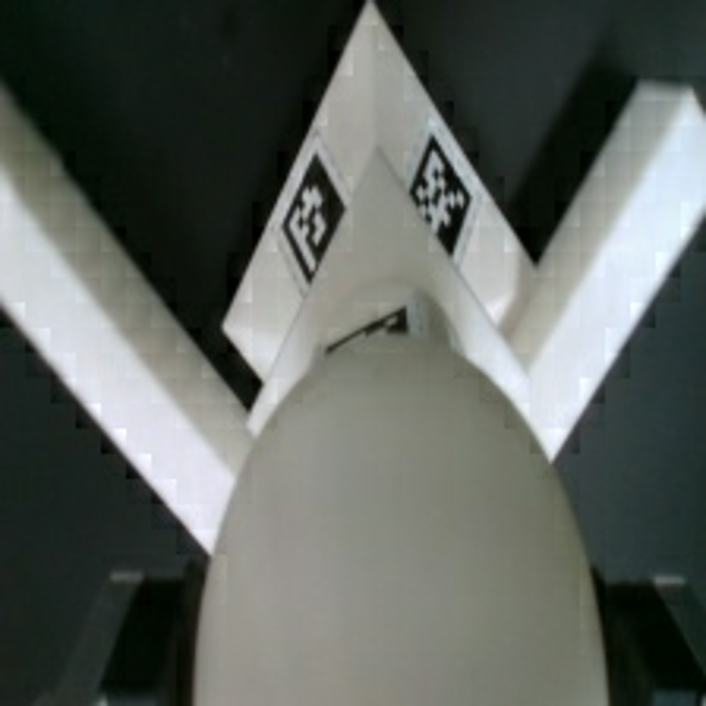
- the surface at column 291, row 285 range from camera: 0.18 m
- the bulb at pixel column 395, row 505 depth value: 0.07 m
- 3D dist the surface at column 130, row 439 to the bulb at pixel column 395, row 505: 0.13 m
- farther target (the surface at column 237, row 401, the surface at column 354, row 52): the surface at column 237, row 401
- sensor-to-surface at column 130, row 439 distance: 0.17 m
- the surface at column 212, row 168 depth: 0.19 m
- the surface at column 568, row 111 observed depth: 0.18 m
